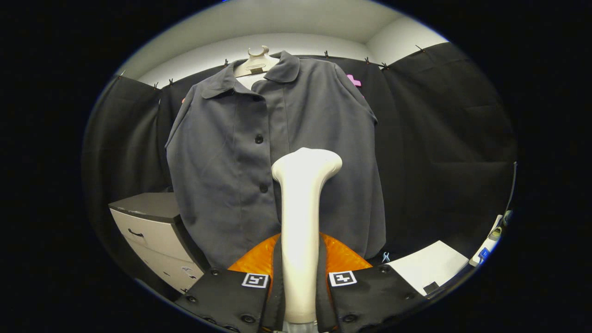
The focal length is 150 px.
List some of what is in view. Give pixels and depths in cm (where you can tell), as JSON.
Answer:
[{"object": "white garment steamer", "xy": [303, 208], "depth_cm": 12.4}, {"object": "dark grey buttoned shirt", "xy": [231, 152], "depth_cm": 26.4}, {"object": "pale hanger", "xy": [255, 62]}, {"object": "white drawer cabinet", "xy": [152, 231]}]

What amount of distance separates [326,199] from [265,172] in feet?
0.41

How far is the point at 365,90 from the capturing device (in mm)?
860

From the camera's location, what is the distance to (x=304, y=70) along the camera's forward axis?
0.27 metres

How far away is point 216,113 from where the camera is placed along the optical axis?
10.29 inches

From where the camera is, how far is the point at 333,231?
26.8cm

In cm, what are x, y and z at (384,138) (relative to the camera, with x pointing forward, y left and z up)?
(87.1, -56.3, 26.2)

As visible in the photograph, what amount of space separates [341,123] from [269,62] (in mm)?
260

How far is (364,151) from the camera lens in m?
0.23

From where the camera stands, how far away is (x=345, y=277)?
0.06 m

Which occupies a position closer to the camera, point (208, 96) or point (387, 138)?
point (208, 96)

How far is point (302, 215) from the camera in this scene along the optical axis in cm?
11.9

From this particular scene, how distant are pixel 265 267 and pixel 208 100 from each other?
1.201ft

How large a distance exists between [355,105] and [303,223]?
0.825 ft

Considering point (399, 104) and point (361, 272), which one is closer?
point (361, 272)

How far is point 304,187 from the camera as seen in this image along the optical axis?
13.8 cm

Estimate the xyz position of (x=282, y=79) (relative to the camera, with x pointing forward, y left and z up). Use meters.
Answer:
(0.261, 0.037, 0.225)
